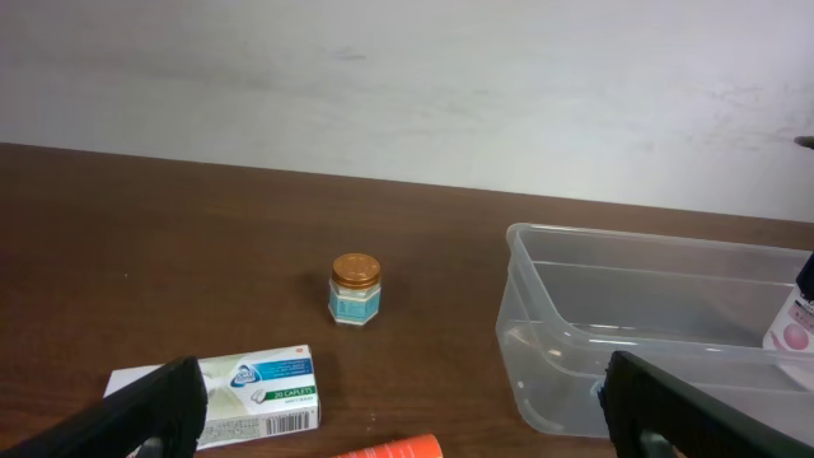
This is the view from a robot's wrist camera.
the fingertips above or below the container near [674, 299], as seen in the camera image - below
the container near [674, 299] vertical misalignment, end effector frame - down: 147 mm
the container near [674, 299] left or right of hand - right
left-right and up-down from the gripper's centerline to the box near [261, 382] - left: 93 mm / down: 129 mm
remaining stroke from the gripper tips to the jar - 216 mm
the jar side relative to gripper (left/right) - left
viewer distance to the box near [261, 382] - 261 mm
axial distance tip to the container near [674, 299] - 234 mm
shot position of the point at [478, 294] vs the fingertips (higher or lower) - higher
